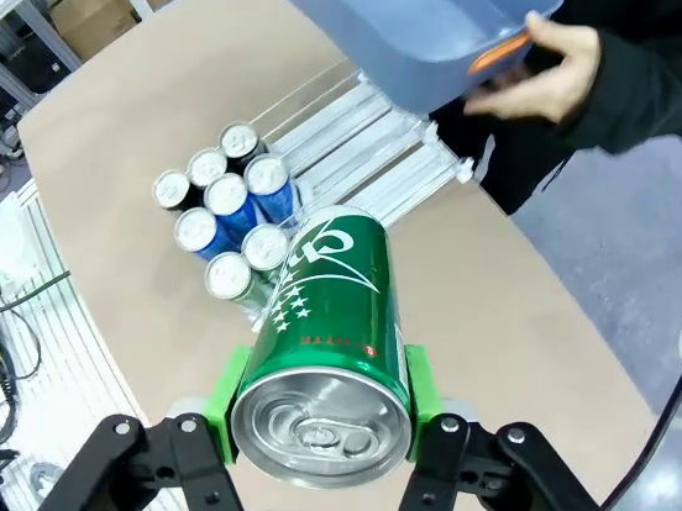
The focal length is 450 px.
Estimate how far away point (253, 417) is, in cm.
10.6
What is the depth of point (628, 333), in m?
1.343
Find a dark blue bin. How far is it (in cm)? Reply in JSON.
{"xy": [425, 11], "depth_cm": 44.4}
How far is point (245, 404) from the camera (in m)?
0.104
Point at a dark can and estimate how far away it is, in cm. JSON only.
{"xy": [241, 145], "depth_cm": 54.3}
